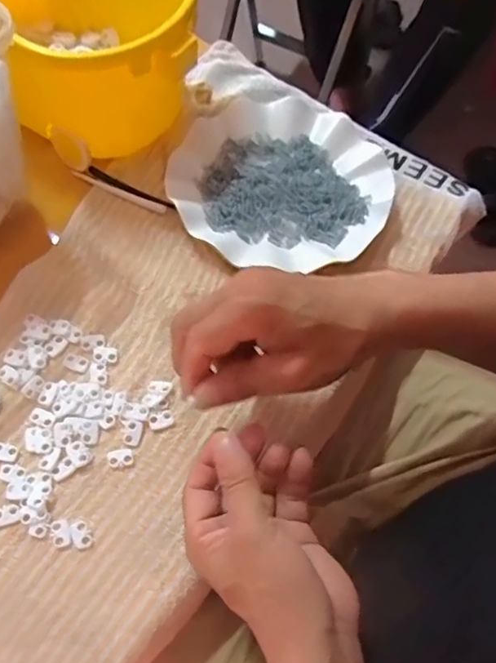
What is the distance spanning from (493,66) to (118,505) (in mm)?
1805

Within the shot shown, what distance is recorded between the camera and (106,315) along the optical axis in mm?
416

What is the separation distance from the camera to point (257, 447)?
12.76 inches

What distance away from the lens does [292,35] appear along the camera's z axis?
4.450 ft

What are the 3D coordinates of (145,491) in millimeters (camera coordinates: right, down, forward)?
(-72, 112, 341)

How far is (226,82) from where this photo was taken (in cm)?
56.8

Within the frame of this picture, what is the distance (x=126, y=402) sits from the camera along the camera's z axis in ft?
1.215

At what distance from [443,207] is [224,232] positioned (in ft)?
0.674

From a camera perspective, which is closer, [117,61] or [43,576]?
[43,576]

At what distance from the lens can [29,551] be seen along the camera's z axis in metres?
0.310

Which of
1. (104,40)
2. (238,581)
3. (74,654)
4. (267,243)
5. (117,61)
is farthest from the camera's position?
(104,40)

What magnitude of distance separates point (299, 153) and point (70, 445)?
12.98 inches

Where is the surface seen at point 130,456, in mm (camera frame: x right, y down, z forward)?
(-84, 89, 353)

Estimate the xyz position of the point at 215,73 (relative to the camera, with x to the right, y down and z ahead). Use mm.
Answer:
(-35, -241, 573)

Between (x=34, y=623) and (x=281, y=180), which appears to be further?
(x=281, y=180)

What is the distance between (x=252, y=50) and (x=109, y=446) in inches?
49.70

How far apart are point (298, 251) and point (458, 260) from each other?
34.59 inches

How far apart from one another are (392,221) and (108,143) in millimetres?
253

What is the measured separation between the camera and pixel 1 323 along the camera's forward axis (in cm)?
40.1

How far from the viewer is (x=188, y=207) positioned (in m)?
0.453

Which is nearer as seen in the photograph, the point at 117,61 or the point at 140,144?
the point at 117,61

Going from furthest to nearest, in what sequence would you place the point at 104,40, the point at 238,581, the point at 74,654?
the point at 104,40, the point at 74,654, the point at 238,581

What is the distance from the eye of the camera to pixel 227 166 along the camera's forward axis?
1.629ft
